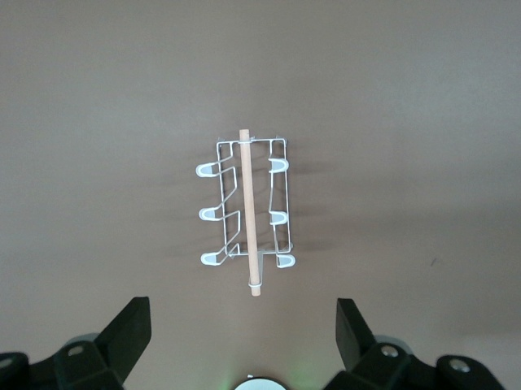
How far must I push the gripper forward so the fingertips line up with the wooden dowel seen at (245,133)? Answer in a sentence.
The remaining forward travel before the fingers are even with the wooden dowel seen at (245,133) is 28.9cm.
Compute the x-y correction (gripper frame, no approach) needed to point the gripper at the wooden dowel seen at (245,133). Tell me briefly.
Move the gripper 1.5cm left and 12.8cm up.
